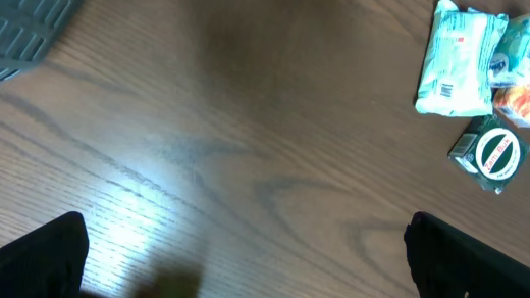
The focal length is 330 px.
The distance separating the chip bag at (456,95) from the fingertips is 33.8 cm.
The distance separating the round logo at (498,146) from the fingertips is 38.2 cm.
